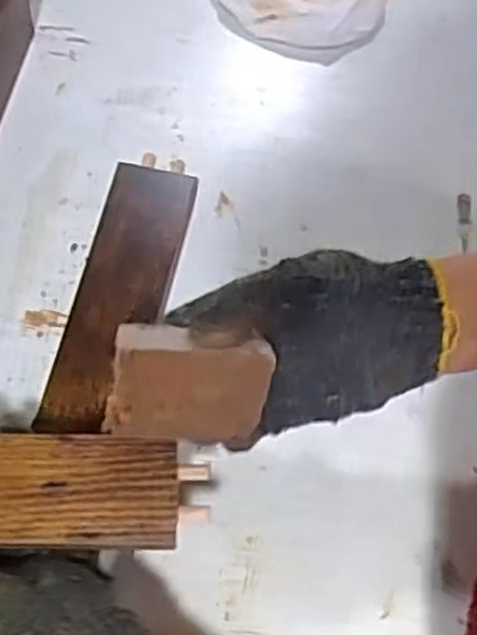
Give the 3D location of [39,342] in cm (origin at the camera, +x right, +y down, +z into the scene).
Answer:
(-12.3, 1.6, 47.7)

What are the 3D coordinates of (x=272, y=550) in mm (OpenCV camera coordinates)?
(19, 130, 431)

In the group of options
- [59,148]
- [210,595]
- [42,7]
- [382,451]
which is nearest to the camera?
[210,595]

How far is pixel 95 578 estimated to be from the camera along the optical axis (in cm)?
35.3

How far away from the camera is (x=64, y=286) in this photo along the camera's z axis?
497 millimetres

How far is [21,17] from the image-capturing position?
54.2cm

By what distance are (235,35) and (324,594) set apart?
0.402 meters

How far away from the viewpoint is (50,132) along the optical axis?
550 mm

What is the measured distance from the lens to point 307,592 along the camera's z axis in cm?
42.3

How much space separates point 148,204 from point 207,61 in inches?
5.56

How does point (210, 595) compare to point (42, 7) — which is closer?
point (210, 595)

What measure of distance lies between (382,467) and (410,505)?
1.06 inches

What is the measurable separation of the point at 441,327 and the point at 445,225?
18.1cm

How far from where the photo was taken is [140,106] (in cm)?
56.5

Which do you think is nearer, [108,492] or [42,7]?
[108,492]

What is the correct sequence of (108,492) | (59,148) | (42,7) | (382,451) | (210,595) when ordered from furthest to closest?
(42,7), (59,148), (382,451), (210,595), (108,492)

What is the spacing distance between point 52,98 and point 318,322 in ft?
1.008

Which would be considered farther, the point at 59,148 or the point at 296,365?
the point at 59,148

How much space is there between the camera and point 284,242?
523 millimetres

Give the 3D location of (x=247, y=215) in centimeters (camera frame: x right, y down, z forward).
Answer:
(0.5, -6.6, 53.1)

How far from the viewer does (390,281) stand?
14.67 inches

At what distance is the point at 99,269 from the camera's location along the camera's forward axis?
488 mm

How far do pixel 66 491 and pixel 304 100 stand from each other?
34.1 cm
